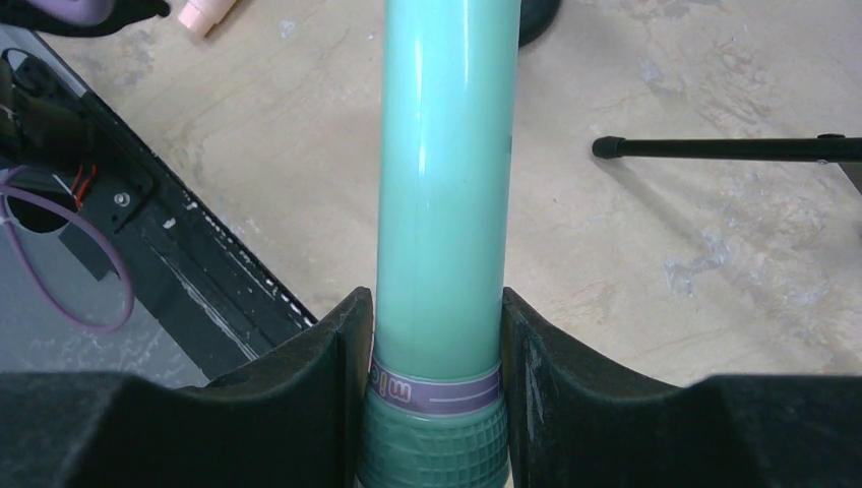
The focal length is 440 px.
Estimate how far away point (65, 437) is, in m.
0.032
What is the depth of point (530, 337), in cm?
9.9
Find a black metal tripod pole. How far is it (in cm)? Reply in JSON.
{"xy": [830, 147], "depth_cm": 22.4}
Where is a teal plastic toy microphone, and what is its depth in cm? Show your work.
Pixel: (435, 406)
Edge pixels: (378, 242), (504, 245)
Size in pixels = √((504 - 378)² + (245 - 242)²) = 126 px
Actual size ≈ 3.2 cm
Distance = focal length · actual size / size in pixels = 440 · 3.2 / 126 = 11.2 cm
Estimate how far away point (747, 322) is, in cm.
35.5
